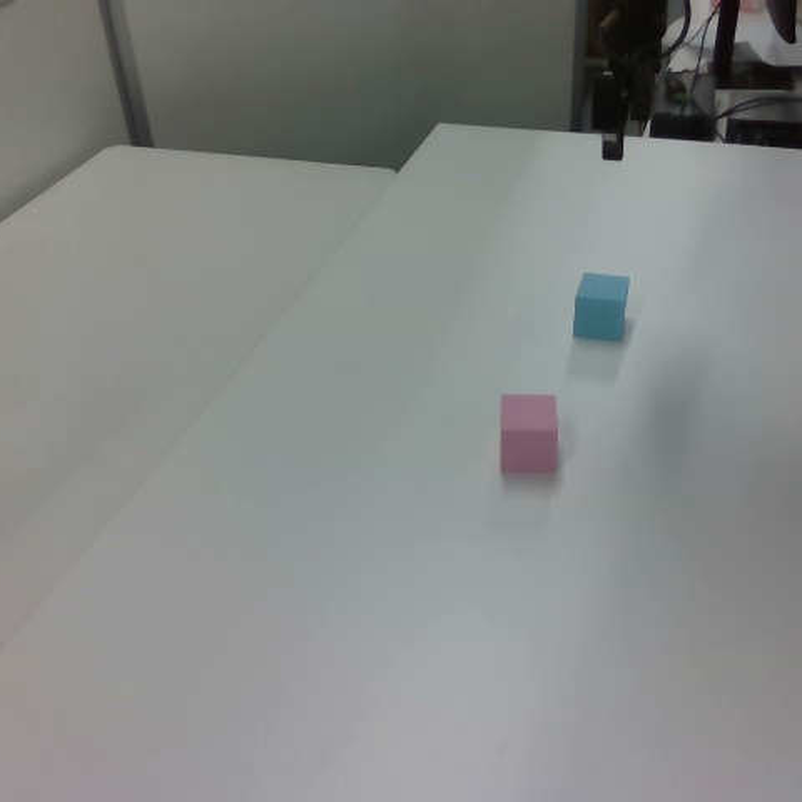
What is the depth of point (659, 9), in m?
1.006
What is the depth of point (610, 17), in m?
1.010
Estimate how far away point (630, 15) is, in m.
0.999
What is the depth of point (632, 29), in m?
1.008
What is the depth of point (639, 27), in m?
1.006
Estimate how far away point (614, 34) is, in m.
1.016
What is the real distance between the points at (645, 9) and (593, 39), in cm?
6.2
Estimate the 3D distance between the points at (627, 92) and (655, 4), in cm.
9.4
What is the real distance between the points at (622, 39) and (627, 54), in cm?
1.6
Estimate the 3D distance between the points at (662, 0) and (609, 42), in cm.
6.2
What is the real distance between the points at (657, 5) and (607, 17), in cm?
4.9
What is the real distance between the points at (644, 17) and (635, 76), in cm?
6.4
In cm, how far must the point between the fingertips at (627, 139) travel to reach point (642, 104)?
4.8
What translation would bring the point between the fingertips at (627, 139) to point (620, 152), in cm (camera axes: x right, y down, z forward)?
-1.7, 2.5, -4.2
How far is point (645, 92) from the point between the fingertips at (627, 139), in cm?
5.6
